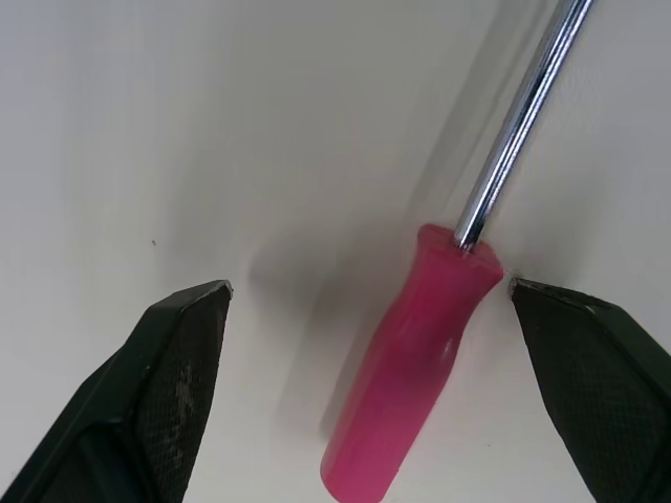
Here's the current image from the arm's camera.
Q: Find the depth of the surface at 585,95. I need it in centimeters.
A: Approx. 8.1cm
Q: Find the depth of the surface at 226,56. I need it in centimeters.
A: Approx. 8.6cm
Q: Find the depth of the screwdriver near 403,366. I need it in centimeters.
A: Approx. 9.4cm
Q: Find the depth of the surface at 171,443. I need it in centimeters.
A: Approx. 6.5cm
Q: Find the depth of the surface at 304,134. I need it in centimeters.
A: Approx. 9.2cm
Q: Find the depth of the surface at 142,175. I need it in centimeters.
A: Approx. 9.9cm
